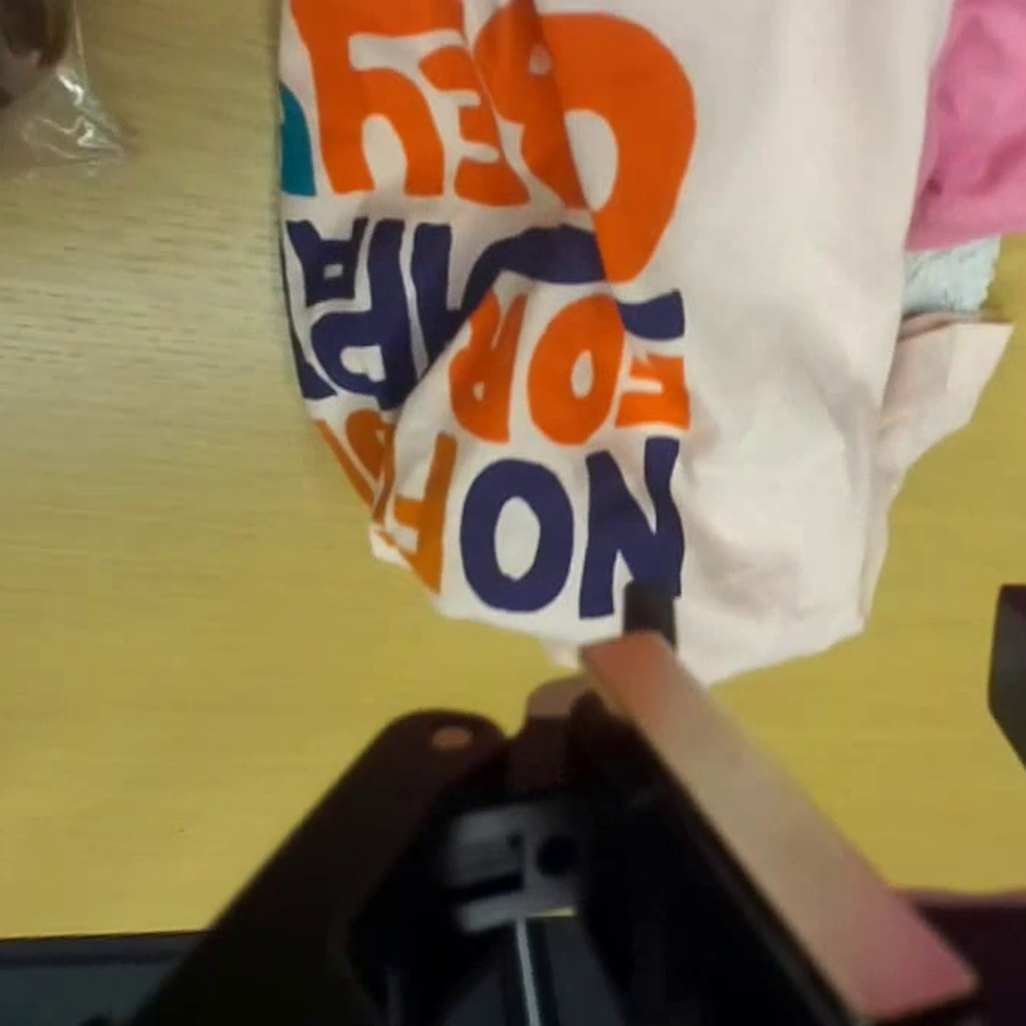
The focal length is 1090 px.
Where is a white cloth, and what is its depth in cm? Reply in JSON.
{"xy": [627, 394], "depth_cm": 25.1}
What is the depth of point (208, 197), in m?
0.277
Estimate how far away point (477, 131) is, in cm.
25.6
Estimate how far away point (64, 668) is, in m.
0.365
